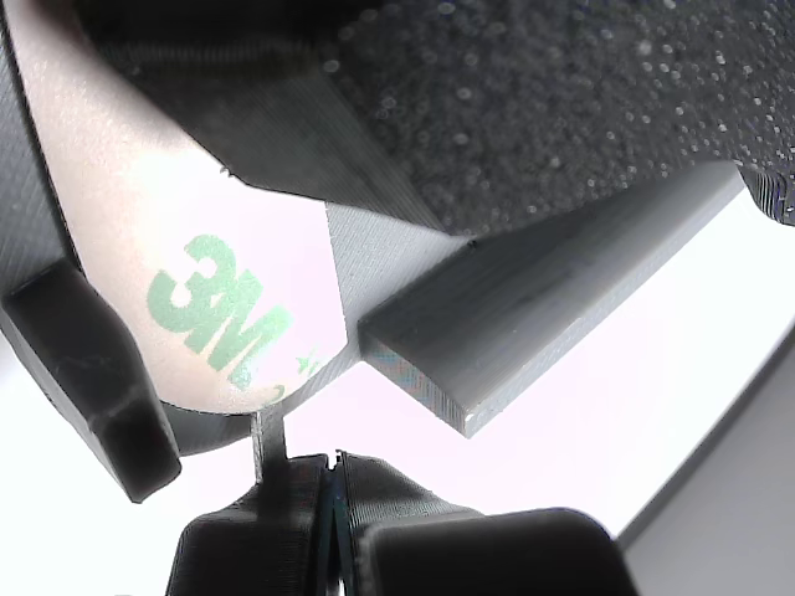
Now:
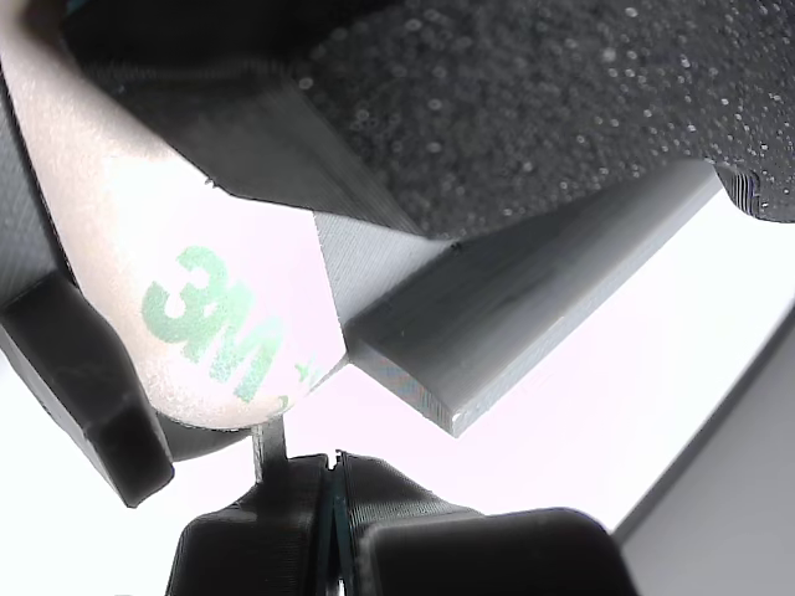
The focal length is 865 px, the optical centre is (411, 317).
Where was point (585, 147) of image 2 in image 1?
[615, 143]
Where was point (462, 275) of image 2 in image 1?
[478, 273]
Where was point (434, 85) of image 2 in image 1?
[464, 73]
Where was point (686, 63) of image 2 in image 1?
[721, 60]
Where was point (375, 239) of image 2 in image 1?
[391, 234]
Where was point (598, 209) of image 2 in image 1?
[616, 210]
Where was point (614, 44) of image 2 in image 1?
[650, 36]
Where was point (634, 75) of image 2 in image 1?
[668, 70]
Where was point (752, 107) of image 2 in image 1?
[783, 108]
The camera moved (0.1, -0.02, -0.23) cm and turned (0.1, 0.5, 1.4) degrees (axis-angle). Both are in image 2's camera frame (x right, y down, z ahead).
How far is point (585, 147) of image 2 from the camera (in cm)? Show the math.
Match in image 1: (615, 143)
Lens distortion: too large to triangulate
Depth by eye ~ 6.5 cm
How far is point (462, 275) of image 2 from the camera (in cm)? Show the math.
Match in image 1: (478, 273)
Lens distortion: small
Corrected for the turn = (478, 273) rotated by (-0.1, -0.5, -1.4) degrees = (469, 273)
Disparity in x = 469 - 462 = 7 px, too small to triangulate
Depth by eye ~ 13.2 cm
